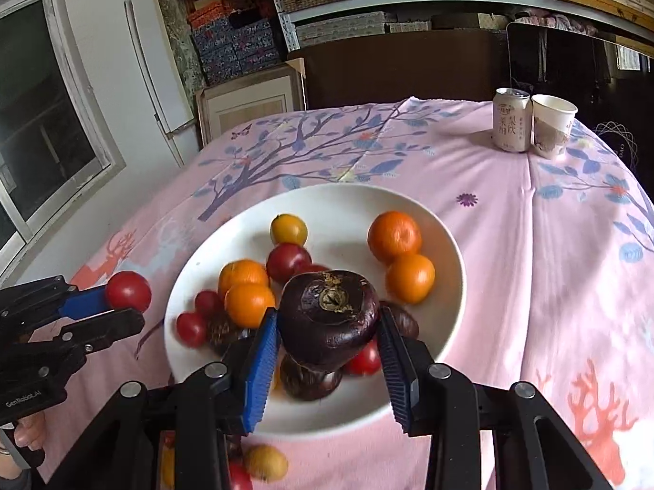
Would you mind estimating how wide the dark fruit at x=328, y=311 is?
3.9 cm.

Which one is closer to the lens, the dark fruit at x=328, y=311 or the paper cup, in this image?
The dark fruit.

